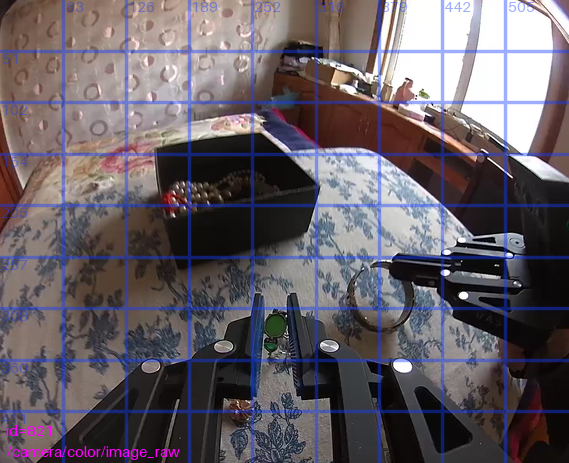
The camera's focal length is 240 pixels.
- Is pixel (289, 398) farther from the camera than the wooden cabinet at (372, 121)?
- nope
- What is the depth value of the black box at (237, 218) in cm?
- 17.4 cm
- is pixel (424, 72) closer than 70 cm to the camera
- nope
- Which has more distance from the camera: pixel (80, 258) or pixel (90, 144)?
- pixel (90, 144)
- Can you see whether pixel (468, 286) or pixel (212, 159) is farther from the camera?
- pixel (212, 159)
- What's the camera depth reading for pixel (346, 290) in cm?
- 19.3 cm
